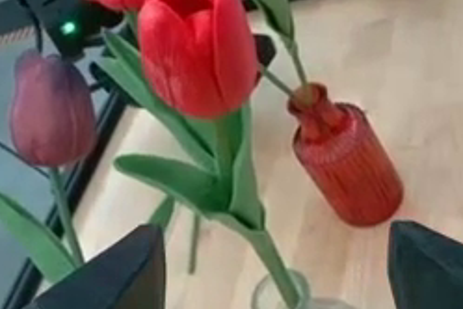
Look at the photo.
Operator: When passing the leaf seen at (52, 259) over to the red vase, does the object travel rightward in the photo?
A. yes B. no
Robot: A
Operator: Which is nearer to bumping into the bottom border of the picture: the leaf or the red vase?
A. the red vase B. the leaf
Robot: B
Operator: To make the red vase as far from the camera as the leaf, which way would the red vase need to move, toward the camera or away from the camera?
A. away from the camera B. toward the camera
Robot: B
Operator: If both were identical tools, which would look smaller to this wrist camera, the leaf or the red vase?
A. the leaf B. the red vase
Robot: B
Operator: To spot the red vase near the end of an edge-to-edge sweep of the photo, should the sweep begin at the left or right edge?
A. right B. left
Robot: B
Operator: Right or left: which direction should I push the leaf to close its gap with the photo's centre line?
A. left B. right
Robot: B
